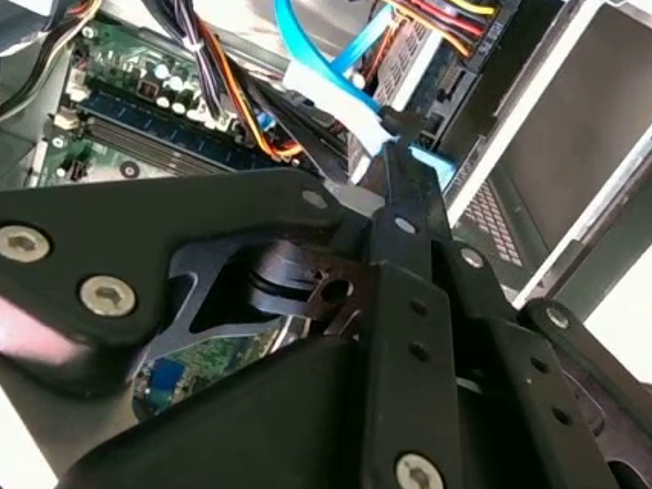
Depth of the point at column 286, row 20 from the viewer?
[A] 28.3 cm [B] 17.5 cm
B
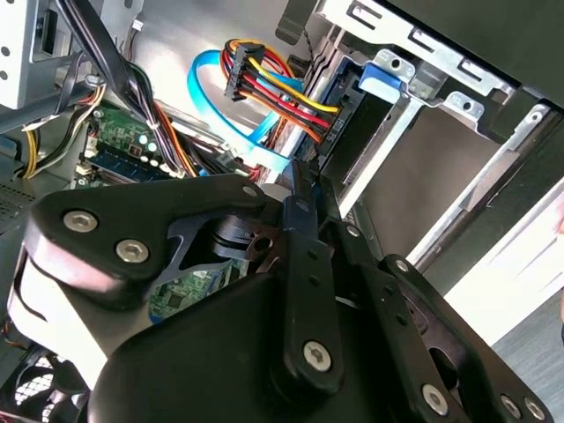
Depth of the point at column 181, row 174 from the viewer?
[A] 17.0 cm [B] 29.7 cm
B
